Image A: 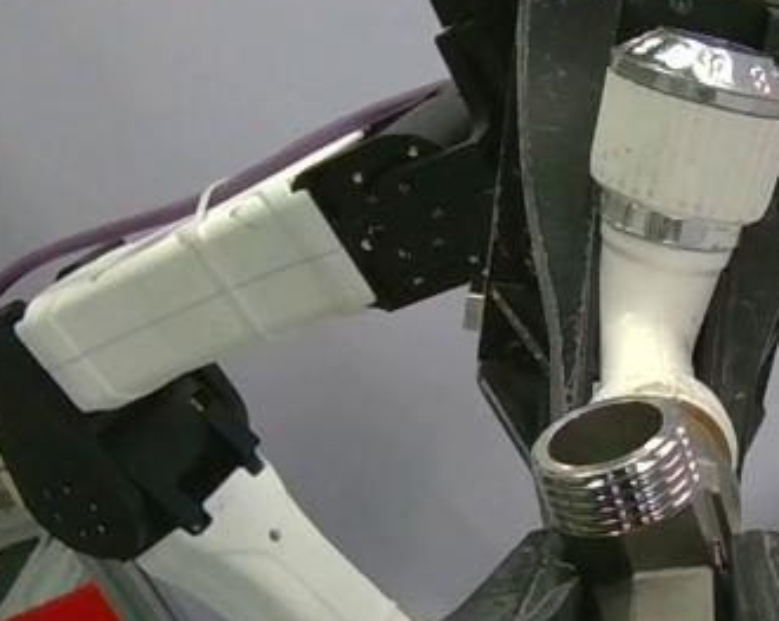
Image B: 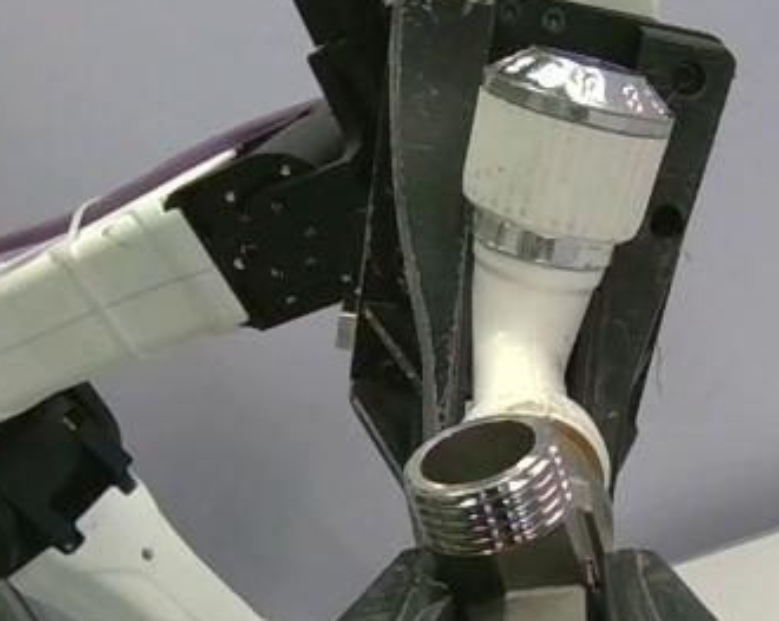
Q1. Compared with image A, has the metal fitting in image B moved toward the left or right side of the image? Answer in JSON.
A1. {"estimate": "left"}

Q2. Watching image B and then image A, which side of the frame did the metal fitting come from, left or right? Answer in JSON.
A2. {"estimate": "left"}

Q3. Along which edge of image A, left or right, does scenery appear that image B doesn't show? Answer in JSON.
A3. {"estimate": "left"}

